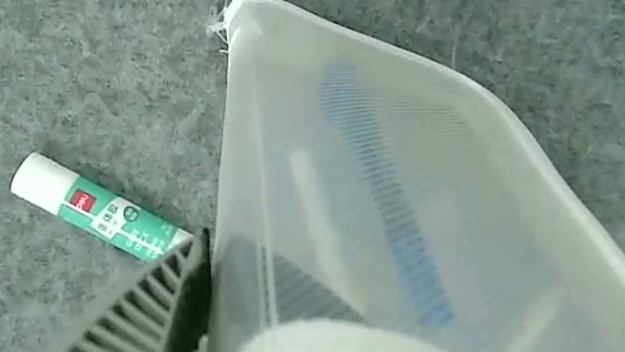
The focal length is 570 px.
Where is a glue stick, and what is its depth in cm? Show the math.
Pixel: (97, 214)
Endpoints: (88, 232), (108, 192)
Size in the image = √((108 - 88)² + (232 - 192)²) = 45 px
Physical size ≈ 1.8 cm
Depth = focal length · physical size / size in the image = 570 · 1.8 / 45 = 22.8 cm
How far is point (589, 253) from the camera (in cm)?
27.1
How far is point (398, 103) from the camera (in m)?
0.25
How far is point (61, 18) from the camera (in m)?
0.25
